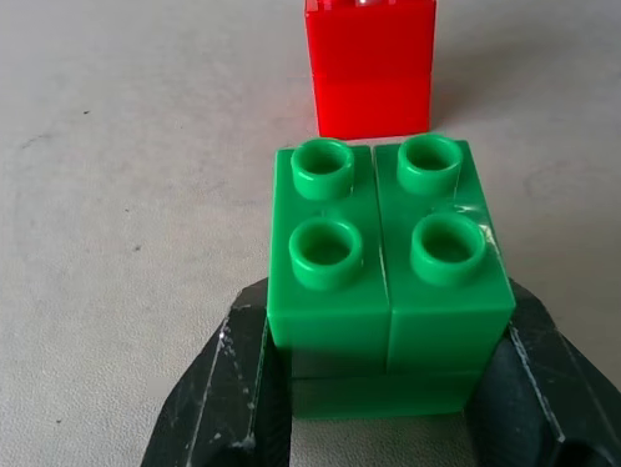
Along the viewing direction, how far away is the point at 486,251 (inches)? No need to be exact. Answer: 3 in.
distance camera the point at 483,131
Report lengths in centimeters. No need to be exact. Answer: 15 cm.
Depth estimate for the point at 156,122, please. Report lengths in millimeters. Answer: 169 mm.
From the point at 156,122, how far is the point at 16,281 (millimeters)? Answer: 69 mm.
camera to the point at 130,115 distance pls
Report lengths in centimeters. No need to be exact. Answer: 17 cm.
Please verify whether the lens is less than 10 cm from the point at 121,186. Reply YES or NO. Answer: NO.
